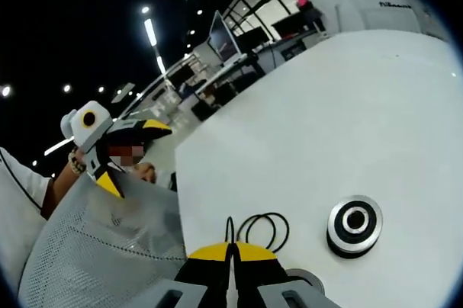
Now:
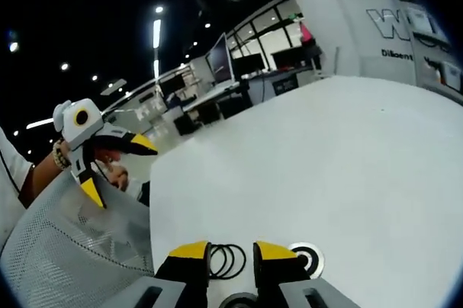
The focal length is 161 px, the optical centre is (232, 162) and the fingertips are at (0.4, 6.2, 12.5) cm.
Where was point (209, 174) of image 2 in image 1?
[233, 146]
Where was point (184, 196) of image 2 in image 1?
[212, 173]
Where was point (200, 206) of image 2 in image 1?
[231, 180]
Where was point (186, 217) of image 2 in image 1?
[217, 195]
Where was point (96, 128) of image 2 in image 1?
[106, 126]
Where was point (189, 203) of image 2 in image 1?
[218, 179]
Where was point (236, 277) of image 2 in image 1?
[281, 249]
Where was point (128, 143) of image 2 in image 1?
[140, 130]
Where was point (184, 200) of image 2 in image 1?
[212, 177]
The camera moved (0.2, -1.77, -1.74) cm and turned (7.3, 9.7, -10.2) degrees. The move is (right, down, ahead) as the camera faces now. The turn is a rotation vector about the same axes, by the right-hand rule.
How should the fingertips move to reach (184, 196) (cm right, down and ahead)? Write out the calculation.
Match in image 1: (212, 173)
Lens distortion: small
With the camera's turn undone = (212, 173) rotated by (-7.3, -9.7, 10.2) degrees = (179, 188)
Disparity in y = 188 - 196 = -8 px, too small to triangulate
Depth: about 28.1 cm
Right of the camera: about -8.7 cm
Down from the camera: about 6.2 cm
From the fingertips = (right, down, depth) - fingertips = (-8.7, 6.2, 28.1) - (0.4, 6.2, 12.5) = (-9.1, 0.0, 15.6) cm
Would the fingertips close on that exact spot? no
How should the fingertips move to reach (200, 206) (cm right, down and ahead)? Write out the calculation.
Match in image 1: (231, 180)
Lens distortion: small
With the camera's turn undone = (231, 180) rotated by (-7.3, -9.7, 10.2) degrees = (198, 199)
Disparity in y = 199 - 206 = -7 px, too small to triangulate
Depth: about 24.4 cm
Right of the camera: about -5.0 cm
Down from the camera: about 6.9 cm
From the fingertips = (right, down, depth) - fingertips = (-5.0, 6.9, 24.4) - (0.4, 6.2, 12.5) = (-5.4, 0.7, 11.9) cm
Would the fingertips close on that exact spot? no
